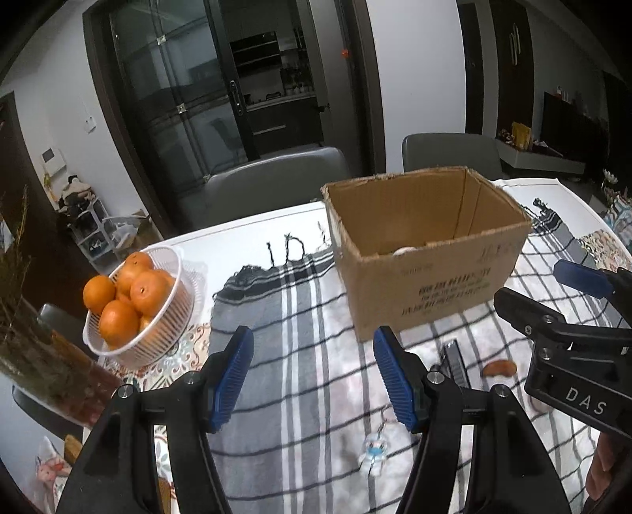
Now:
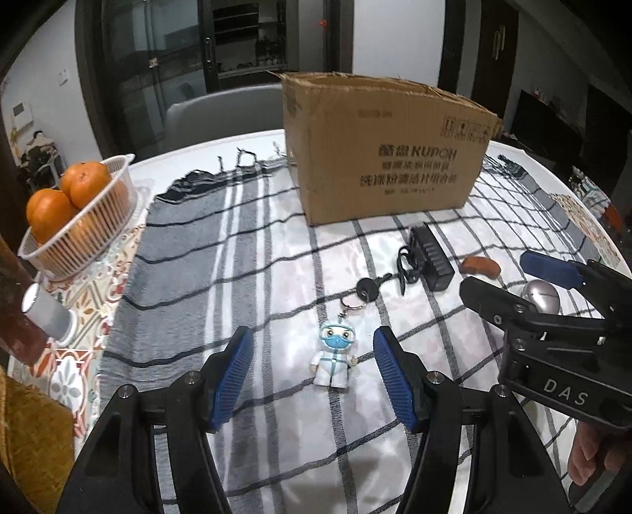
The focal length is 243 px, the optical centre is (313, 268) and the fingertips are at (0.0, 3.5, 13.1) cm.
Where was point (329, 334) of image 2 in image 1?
[370, 446]
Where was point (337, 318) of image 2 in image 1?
[377, 432]
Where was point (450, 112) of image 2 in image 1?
[486, 243]
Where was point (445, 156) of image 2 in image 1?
[479, 275]
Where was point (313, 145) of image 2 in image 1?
[362, 302]
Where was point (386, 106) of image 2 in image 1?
[427, 261]
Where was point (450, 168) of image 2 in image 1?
[483, 280]
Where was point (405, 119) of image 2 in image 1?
[443, 264]
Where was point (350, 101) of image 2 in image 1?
[395, 267]
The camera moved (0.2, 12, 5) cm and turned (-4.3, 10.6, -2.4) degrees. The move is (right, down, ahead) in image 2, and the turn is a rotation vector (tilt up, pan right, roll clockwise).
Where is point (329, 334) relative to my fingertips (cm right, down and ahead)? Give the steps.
Same point in image 1: (370, 446)
Lens distortion: too large to triangulate
Estimated depth ≈ 16.2 cm
Right of the camera = (x - centre x) * depth / focal length = (329 - 313) * 16.2 / 243 = 1.1 cm
Down from the camera = (y - centre y) * depth / focal length = (334 - 268) * 16.2 / 243 = 4.4 cm
From the fingertips = (right, down, depth) - fingertips = (1.1, 4.4, 16.2) - (0.0, 3.5, 13.1) = (1.1, 0.9, 3.1) cm
Is that point where the fingertips would close? no
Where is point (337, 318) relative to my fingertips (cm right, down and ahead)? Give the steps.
Same point in image 1: (377, 432)
Lens distortion: too large to triangulate
Estimated depth ≈ 17.6 cm
Right of the camera = (x - centre x) * depth / focal length = (337 - 313) * 17.6 / 243 = 1.7 cm
Down from the camera = (y - centre y) * depth / focal length = (318 - 268) * 17.6 / 243 = 3.6 cm
From the fingertips = (right, down, depth) - fingertips = (1.7, 3.6, 17.6) - (0.0, 3.5, 13.1) = (1.7, 0.1, 4.5) cm
Is that point where the fingertips would close? no
